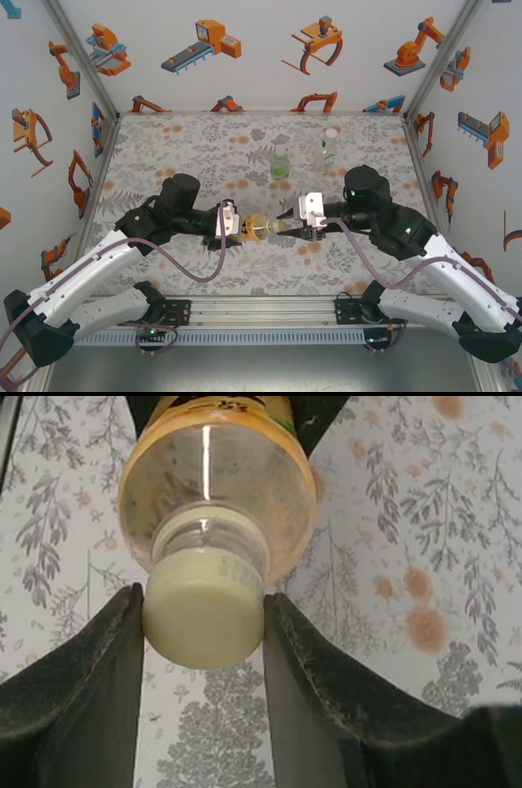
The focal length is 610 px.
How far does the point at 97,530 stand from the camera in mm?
466

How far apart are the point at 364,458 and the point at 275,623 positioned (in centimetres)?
49.3

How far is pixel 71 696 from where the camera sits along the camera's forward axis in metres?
0.08

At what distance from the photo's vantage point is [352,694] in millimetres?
87

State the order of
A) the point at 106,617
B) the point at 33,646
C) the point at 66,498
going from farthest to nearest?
the point at 66,498 → the point at 33,646 → the point at 106,617

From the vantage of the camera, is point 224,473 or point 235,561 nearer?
point 235,561

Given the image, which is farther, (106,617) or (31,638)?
(31,638)

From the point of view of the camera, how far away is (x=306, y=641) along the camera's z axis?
0.11 metres

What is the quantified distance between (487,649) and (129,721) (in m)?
0.52

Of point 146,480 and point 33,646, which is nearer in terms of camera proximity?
point 146,480

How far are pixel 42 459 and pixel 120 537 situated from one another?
0.09 metres

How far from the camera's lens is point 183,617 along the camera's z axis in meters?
0.14

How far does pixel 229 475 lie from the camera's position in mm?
168

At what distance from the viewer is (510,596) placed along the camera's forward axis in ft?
2.01

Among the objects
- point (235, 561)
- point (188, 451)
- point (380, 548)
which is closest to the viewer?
point (235, 561)

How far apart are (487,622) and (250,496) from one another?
476 millimetres

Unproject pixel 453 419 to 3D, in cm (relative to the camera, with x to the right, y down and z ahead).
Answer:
(20.8, -18.6, 65.3)

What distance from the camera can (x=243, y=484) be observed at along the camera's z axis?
169 millimetres

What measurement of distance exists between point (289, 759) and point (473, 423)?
0.64 m

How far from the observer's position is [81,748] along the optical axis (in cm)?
7.7

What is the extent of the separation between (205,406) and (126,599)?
0.07 meters

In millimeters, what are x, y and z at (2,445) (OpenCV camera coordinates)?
(-205, -115, 454)

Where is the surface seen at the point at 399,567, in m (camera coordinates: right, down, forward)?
(0.127, -0.024, 0.570)
